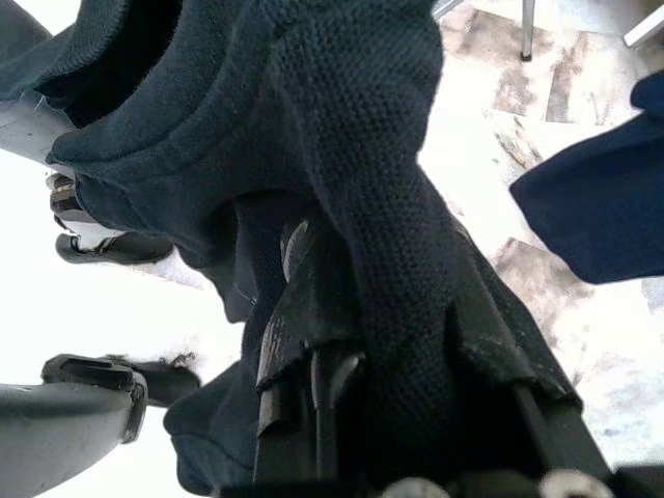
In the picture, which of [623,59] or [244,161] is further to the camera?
[623,59]

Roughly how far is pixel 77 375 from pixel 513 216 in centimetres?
84.6

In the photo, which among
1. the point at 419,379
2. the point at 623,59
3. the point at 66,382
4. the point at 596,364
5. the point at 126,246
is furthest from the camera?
the point at 623,59

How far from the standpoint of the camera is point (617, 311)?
2.973 feet

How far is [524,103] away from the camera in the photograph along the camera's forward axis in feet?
3.229

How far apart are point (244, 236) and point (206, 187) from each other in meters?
0.016

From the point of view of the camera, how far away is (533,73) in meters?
1.013

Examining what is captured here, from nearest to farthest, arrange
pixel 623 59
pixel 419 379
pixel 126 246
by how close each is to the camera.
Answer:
pixel 419 379 → pixel 126 246 → pixel 623 59

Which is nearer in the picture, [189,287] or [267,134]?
[267,134]

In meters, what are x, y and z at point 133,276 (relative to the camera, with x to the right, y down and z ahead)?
(-0.332, 0.051, 0.693)

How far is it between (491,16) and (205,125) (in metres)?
1.186

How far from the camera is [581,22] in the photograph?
109.2 cm

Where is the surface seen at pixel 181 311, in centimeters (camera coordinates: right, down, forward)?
(-25.4, 11.0, 69.7)

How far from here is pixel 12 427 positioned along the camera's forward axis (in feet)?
0.802

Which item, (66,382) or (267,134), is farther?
(66,382)

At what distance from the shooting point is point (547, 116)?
3.236ft

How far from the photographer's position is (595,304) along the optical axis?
901mm

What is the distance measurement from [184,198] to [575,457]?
0.104 m

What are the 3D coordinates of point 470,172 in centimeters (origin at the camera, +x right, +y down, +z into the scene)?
(30.7, -16.3, 91.9)

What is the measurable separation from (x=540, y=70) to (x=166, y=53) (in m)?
1.152

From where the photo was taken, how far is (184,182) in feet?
0.355

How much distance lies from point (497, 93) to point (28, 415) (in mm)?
1037

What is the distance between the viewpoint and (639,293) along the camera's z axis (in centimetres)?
92.6
